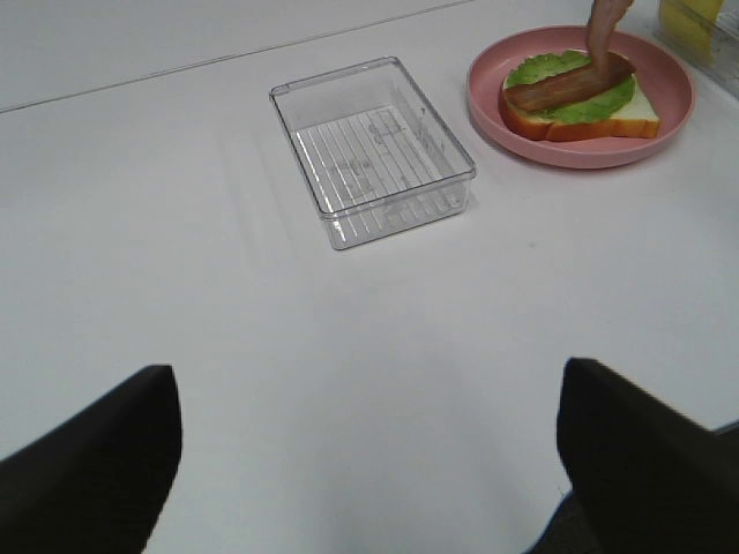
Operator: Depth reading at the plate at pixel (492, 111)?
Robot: I'd say 56.9 cm.
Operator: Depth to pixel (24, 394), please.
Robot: Approximately 40.6 cm.
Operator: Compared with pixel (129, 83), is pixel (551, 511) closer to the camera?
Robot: yes
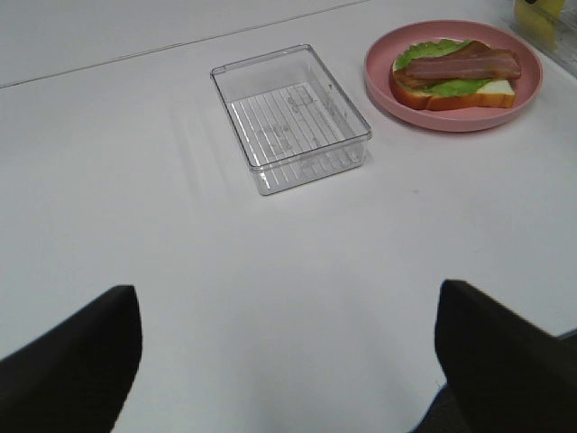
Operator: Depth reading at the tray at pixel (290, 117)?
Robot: I'd say 55.4 cm.
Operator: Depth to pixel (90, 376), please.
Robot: Approximately 9.3 cm.
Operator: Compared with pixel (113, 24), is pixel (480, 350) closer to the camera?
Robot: yes
